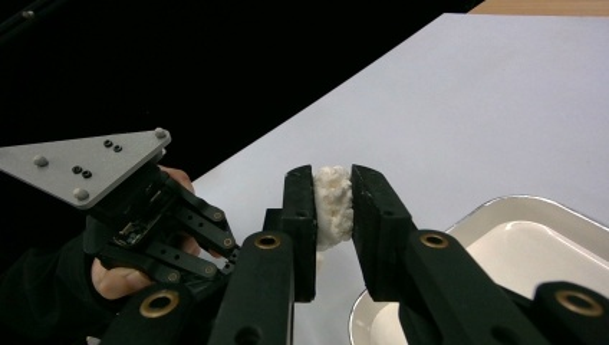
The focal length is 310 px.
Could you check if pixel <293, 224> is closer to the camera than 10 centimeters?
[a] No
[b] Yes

[b] Yes

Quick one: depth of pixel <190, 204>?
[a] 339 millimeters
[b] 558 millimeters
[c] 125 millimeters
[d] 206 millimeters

[d] 206 millimeters

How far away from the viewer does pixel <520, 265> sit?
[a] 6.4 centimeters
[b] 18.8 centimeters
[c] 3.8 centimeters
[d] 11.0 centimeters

[b] 18.8 centimeters

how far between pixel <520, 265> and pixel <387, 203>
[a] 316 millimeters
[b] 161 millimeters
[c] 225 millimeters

[b] 161 millimeters

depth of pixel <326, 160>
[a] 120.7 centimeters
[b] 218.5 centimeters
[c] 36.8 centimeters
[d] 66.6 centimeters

[c] 36.8 centimeters

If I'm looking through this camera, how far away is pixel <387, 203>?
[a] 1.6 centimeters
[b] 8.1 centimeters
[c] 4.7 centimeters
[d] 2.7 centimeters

[b] 8.1 centimeters

